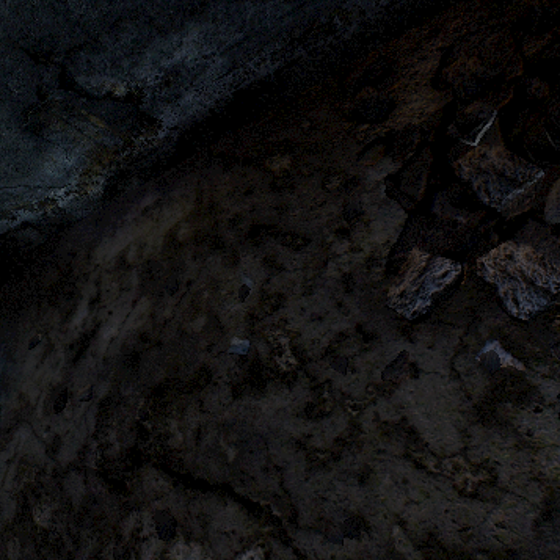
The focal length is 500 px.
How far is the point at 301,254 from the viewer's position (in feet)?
10.6

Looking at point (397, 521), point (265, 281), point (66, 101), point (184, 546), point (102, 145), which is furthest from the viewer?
point (102, 145)

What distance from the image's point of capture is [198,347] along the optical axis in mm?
3370

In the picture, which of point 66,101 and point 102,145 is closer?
point 66,101

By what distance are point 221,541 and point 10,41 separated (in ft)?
11.2

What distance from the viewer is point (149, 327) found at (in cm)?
370

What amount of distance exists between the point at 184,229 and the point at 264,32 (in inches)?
59.9

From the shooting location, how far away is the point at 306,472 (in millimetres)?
2649

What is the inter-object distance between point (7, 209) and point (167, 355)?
2.45 m

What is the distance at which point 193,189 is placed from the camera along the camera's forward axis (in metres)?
4.09

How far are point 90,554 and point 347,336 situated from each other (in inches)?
86.6

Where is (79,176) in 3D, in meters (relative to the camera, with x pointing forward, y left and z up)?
(4.31, 1.81, 0.93)

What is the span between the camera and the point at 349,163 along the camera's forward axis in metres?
3.35

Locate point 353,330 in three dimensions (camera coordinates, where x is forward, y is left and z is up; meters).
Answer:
(2.85, -0.39, -0.28)

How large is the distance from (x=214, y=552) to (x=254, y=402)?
0.84 meters

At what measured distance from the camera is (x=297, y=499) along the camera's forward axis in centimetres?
262

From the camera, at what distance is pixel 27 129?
12.4ft

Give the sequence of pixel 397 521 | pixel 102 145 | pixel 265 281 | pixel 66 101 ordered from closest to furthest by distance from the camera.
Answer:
pixel 397 521 → pixel 265 281 → pixel 66 101 → pixel 102 145

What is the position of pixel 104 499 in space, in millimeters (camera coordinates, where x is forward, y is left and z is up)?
(3252, 1195, -1486)

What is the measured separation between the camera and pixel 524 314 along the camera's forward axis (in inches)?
94.0

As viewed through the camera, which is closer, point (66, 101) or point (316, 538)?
point (316, 538)

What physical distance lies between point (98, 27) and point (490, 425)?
3.23m

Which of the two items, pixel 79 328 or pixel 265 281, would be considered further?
pixel 79 328
